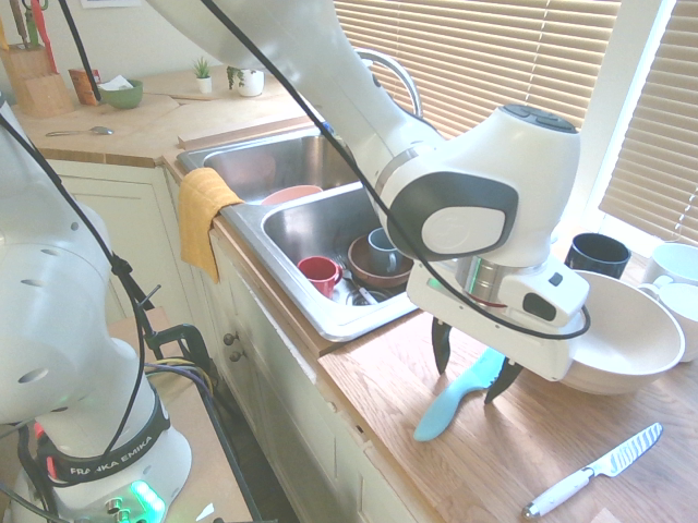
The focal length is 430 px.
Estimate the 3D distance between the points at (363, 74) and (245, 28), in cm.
15.9
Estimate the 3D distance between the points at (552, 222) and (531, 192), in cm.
4.2
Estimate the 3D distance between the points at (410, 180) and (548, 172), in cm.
11.3
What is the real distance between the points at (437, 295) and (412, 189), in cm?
20.0
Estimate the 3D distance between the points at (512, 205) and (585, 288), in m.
0.14
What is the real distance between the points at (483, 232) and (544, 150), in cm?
7.9
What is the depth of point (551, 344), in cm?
42.7
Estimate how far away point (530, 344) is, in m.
0.45
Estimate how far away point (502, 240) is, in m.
0.37
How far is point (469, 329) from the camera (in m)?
0.49
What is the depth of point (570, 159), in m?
0.35
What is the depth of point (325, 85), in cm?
38.6
